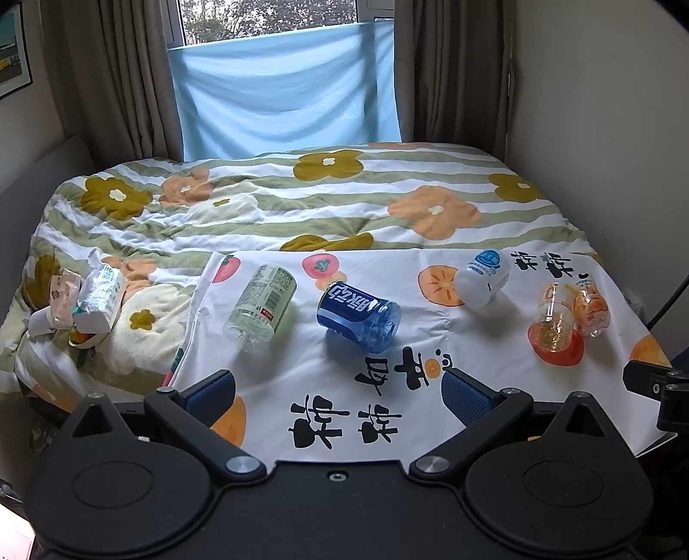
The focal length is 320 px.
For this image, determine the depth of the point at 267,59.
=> 47.1 in
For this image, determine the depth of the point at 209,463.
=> 2.4 in
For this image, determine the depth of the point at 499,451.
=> 2.4 in
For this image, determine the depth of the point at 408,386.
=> 14.1 in
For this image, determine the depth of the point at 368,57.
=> 48.8 in
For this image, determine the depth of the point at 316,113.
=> 56.0 in
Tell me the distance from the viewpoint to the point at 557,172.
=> 39.3 in
